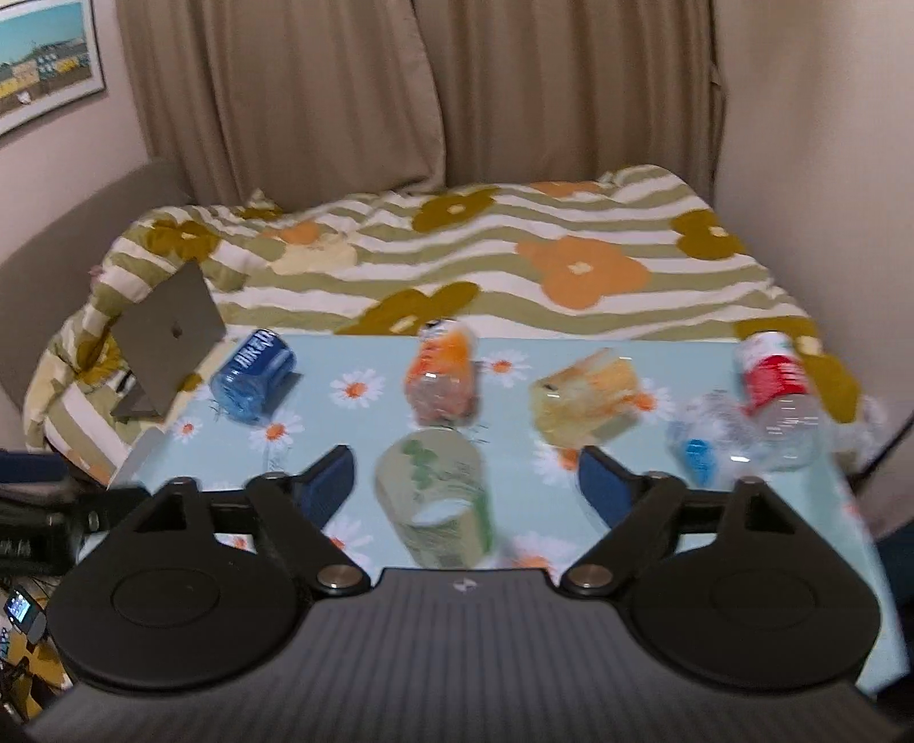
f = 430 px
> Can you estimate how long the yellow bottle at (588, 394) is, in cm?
about 9.4cm
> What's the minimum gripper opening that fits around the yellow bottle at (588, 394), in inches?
about 2.2in
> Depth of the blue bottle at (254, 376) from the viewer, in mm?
about 393mm
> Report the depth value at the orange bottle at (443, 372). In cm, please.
about 35.8cm
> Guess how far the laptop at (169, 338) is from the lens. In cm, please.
about 71.2cm
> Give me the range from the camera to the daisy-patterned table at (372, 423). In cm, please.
about 39.6cm
